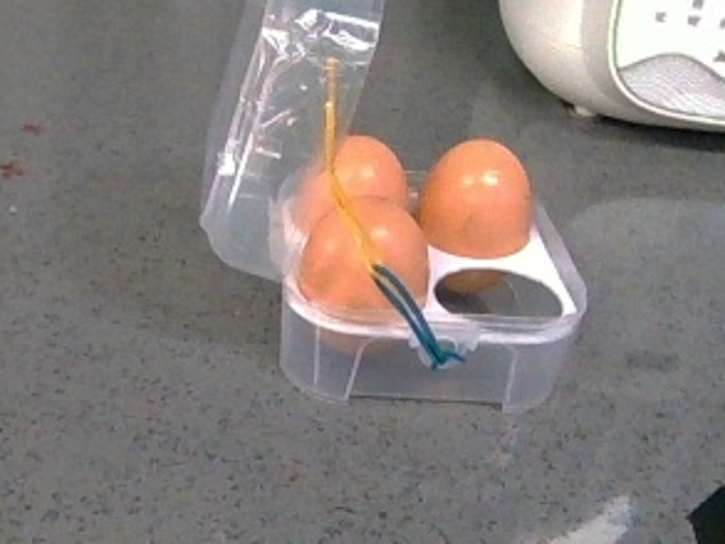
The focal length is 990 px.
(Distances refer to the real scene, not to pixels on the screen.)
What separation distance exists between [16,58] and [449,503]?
0.410 meters

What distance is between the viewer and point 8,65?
0.560 metres

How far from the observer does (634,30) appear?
51.8 cm

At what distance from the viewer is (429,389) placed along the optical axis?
33.6 cm

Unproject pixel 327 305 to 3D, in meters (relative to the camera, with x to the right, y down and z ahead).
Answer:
(-0.012, 0.011, 0.321)

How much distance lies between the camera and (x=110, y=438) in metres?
0.301

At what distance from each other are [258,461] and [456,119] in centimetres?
30.5

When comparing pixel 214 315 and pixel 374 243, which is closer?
pixel 374 243

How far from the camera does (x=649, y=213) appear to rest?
48.9 centimetres

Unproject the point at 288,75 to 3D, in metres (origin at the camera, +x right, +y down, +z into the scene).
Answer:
(-0.022, -0.058, 0.292)

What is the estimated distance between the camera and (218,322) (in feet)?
1.190

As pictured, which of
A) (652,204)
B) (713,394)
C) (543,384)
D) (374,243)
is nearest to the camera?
(374,243)

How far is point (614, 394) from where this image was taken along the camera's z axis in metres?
0.361

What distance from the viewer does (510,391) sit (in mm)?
339

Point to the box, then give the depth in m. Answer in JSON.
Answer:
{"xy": [434, 352], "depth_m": 0.312}

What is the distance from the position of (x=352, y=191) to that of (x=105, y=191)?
14.8 centimetres

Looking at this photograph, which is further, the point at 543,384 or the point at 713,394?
the point at 713,394

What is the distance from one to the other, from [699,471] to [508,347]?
71mm
